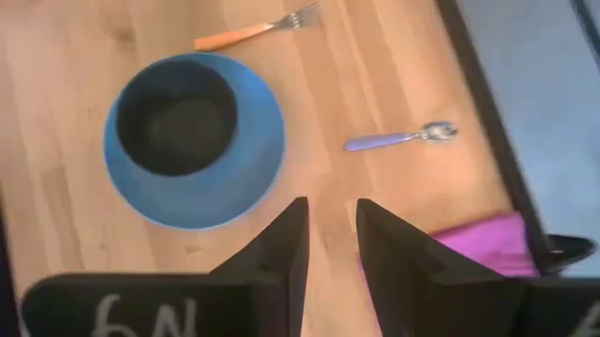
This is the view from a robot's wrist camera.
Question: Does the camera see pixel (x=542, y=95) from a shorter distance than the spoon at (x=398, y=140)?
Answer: No.

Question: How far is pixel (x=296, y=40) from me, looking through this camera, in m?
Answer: 0.476

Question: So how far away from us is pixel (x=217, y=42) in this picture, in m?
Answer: 0.467

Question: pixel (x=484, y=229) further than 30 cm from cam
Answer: Yes.

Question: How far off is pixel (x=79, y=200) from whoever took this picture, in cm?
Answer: 43.0

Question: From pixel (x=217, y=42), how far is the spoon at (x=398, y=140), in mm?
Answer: 314

